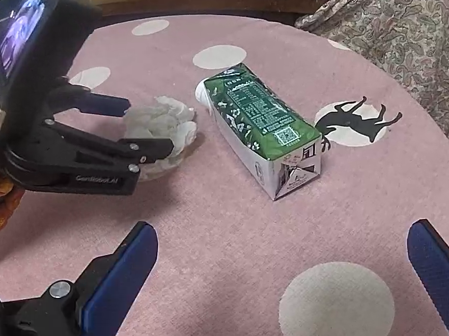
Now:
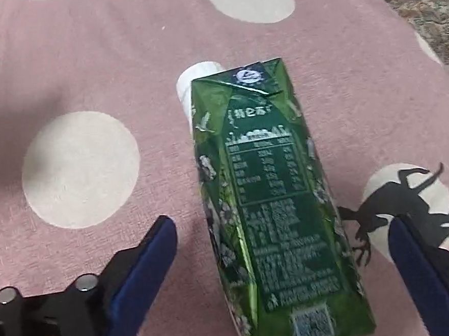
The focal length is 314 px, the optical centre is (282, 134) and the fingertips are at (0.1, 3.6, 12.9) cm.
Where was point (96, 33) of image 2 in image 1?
[135, 97]
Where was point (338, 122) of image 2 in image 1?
[289, 96]
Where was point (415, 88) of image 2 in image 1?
[335, 68]
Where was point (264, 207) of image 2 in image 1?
[250, 104]
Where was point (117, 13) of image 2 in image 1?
[142, 85]
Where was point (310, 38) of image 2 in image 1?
[261, 65]
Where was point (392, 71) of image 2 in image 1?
[317, 65]
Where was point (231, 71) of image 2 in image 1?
[220, 73]
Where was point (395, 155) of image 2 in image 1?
[329, 101]
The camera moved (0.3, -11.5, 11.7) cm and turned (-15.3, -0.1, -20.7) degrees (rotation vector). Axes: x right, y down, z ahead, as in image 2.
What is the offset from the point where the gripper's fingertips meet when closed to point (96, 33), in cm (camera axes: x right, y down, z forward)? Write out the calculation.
Match in image 1: (135, 97)
Lens distortion: noticeable, but triangulation still works here
With the camera's turn undone = (135, 97) rotated by (15.3, 0.1, 20.7) degrees = (162, -47)
Parallax in y = -47 − 33 = -80 px
Pixels from centre = -47 − 134 = -181 px
Depth = (focal length × move down − pixels from centre × move ahead) ÷ parallax = (314 × (-11.5) − (-181) × 11.7) ÷ (-80) = (-3611 − (-2117.7)) ÷ (-80) = -1493.3 ÷ (-80) = 18.7 cm
Right of the camera ≈ -13.3 cm
Down from the camera ≈ -7.2 cm
From the fingertips = (right, down, depth) − fingertips = (-13.3, -7.2, 18.7) − (0.1, 3.6, 12.9) = (-13.4, -10.8, 5.8) cm
Would closing now pinch that exact spot? no
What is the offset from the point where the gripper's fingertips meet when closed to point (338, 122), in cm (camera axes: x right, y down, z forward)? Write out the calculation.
Match in image 1: (289, 96)
Lens distortion: small
With the camera's turn undone = (289, 96) rotated by (15.3, 0.1, 20.7) degrees = (320, 13)
Parallax in y = 13 − 122 = -109 px
Pixels from centre = 13 − 134 = -121 px
Depth = (focal length × move down − pixels from centre × move ahead) ÷ parallax = (314 × (-11.5) − (-121) × 11.7) ÷ (-109) = (-3611 − (-1415.7)) ÷ (-109) = -2195.3 ÷ (-109) = 20.1 cm
Right of the camera = (x − centre x) × depth ÷ focal length = (338 − 282) × 20.1 ÷ 314 = 3.6 cm
Down from the camera = (y − centre y) × depth ÷ focal length = (122 − 134) × 20.1 ÷ 314 = -0.8 cm
From the fingertips = (right, down, depth) − fingertips = (3.6, -0.8, 20.1) − (0.1, 3.6, 12.9) = (3.5, -4.4, 7.2) cm
Would closing now pinch that exact spot? no
